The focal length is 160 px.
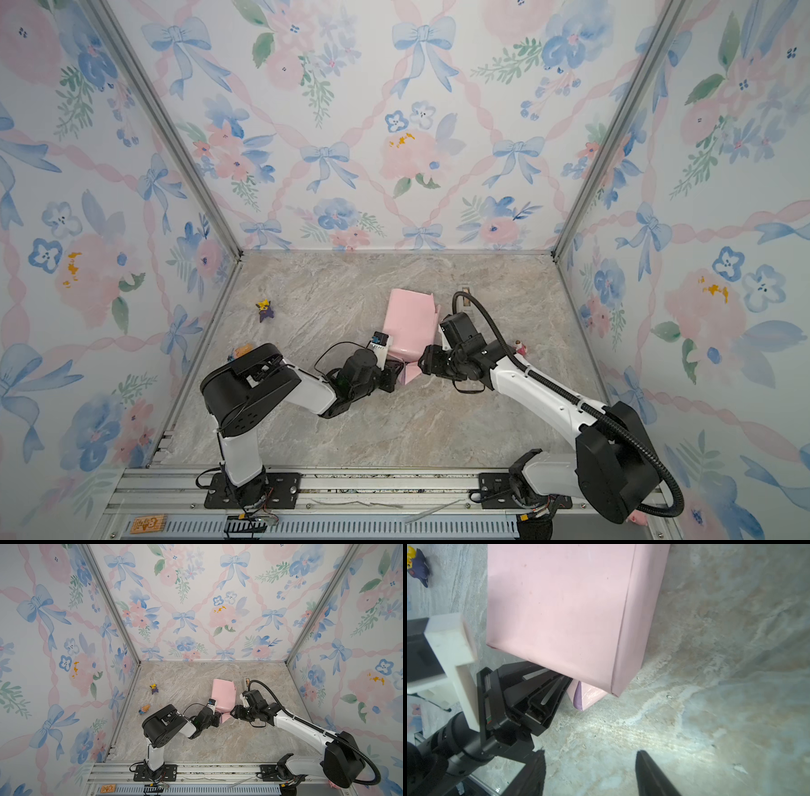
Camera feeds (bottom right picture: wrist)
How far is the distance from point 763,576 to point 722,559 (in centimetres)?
3.1

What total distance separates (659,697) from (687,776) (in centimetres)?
7.4

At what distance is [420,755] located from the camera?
13.1cm

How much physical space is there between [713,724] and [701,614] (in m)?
0.091

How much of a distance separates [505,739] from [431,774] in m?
0.073

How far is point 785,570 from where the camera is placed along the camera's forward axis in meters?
0.130

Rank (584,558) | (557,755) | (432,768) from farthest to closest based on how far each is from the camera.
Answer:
(557,755)
(432,768)
(584,558)

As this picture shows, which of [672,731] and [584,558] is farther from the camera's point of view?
[672,731]

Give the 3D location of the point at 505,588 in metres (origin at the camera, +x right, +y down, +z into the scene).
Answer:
(-0.095, -0.069, 0.139)

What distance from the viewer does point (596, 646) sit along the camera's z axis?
0.114m

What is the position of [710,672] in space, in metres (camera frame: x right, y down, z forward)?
(0.089, 0.002, 0.153)

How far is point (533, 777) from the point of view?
3.07 inches

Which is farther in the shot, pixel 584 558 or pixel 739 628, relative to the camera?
pixel 739 628

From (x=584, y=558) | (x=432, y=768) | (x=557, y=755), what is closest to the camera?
(x=584, y=558)

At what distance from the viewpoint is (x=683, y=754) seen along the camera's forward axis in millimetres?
168

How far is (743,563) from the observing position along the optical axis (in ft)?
0.453

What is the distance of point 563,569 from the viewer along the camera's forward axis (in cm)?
11.7

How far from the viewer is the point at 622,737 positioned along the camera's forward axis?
0.626ft

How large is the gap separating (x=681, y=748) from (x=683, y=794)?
0.141 ft

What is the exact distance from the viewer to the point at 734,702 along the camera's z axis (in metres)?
0.149

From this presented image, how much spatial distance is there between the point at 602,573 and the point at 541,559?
0.055 meters

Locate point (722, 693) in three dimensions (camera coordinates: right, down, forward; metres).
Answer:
(0.097, 0.019, 0.151)

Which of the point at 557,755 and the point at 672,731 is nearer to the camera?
the point at 672,731
